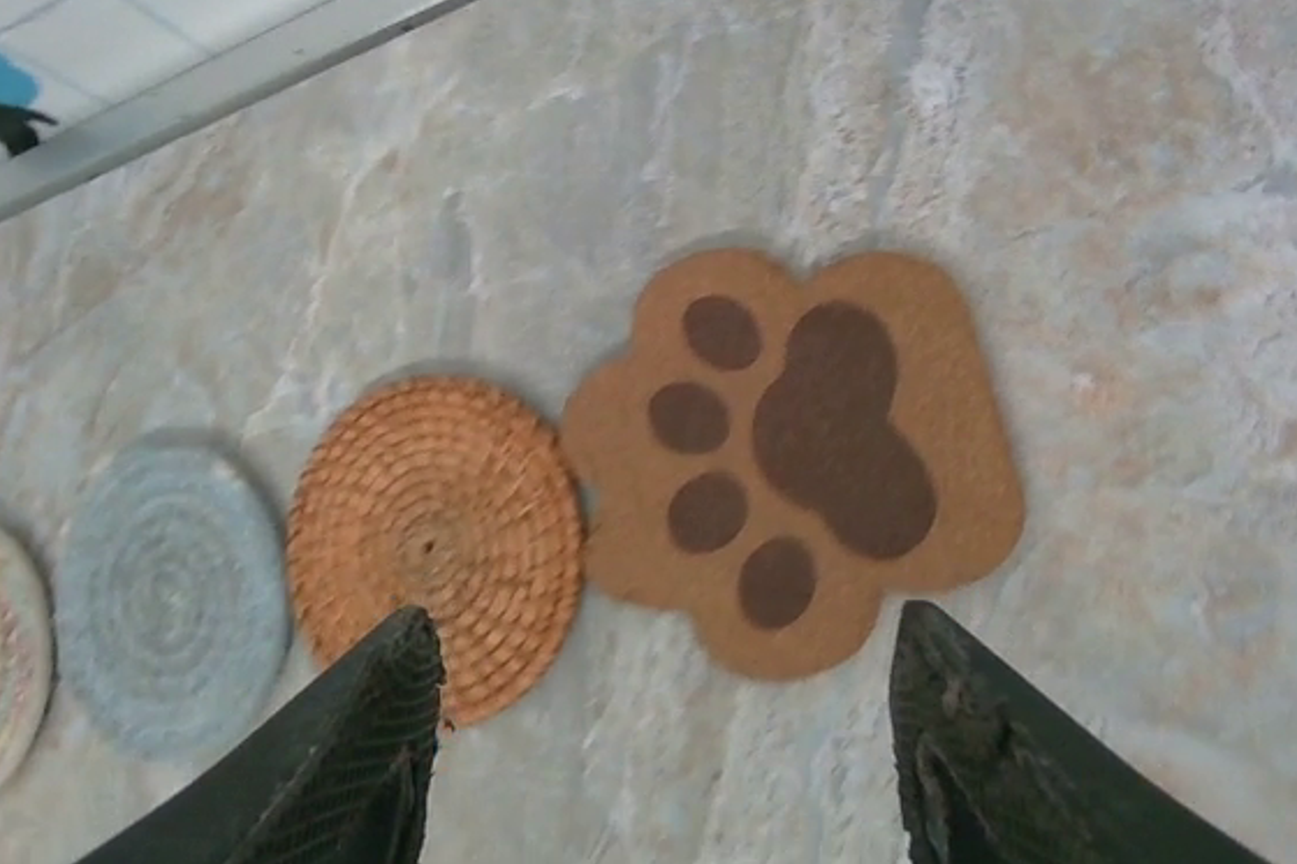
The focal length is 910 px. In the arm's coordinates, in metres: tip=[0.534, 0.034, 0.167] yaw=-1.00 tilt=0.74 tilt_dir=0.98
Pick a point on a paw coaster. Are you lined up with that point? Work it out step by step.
Paw coaster: pixel (793, 455)
Spot straight below the gripper: (868, 574)
Error right in the picture ≈ -0.018 m
Error up in the picture ≈ 0.031 m
Picture right, in the arm's axes = (cos(yaw), sin(yaw)) = (cos(-1.00), sin(-1.00)) = (0.540, -0.841)
Picture up, in the arm's axes = (-sin(yaw), cos(yaw)) = (0.841, 0.540)
Move = error right × picture right + error up × picture up = -0.018 × (0.540, -0.841) + 0.031 × (0.841, 0.540) = (0.016, 0.032) m
Goal = tip + move = (0.534, 0.034) + (0.016, 0.032) = (0.550, 0.066) m
Distance to move = √(0.016² + 0.032²) = 0.036 m
Lined up (within 0.02 m)? 0.036 ≥ 0.02, so no
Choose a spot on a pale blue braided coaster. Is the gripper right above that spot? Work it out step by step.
Pale blue braided coaster: pixel (170, 587)
Spot straight below the gripper: (868, 574)
Error right in the picture ≈ -0.237 m
Error up in the picture ≈ -0.008 m
Picture right, in the arm's axes = (cos(yaw), sin(yaw)) = (cos(-1.00), sin(-1.00)) = (0.540, -0.841)
Picture up, in the arm's axes = (-sin(yaw), cos(yaw)) = (0.841, 0.540)
Move = error right × picture right + error up × picture up = -0.237 × (0.540, -0.841) + (-0.008) × (0.841, 0.540) = (-0.135, 0.195) m
Goal = tip + move = (0.534, 0.034) + (-0.135, 0.195) = (0.399, 0.229) m
Distance to move = √((-0.135)² + 0.195²) = 0.237 m
Lined up (within 0.02 m)? 0.237 ≥ 0.02, so no
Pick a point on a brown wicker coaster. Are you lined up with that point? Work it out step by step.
Brown wicker coaster: pixel (434, 501)
Spot straight below the gripper: (868, 574)
Error right in the picture ≈ -0.131 m
Error up in the picture ≈ 0.020 m
Picture right, in the arm's axes = (cos(yaw), sin(yaw)) = (cos(-1.00), sin(-1.00)) = (0.540, -0.841)
Picture up, in the arm's axes = (-sin(yaw), cos(yaw)) = (0.841, 0.540)
Move = error right × picture right + error up × picture up = -0.131 × (0.540, -0.841) + 0.020 × (0.841, 0.540) = (-0.054, 0.121) m
Goal = tip + move = (0.534, 0.034) + (-0.054, 0.121) = (0.480, 0.155) m
Distance to move = √((-0.054)² + 0.121²) = 0.133 m
Lined up (within 0.02 m)? 0.133 ≥ 0.02, so no
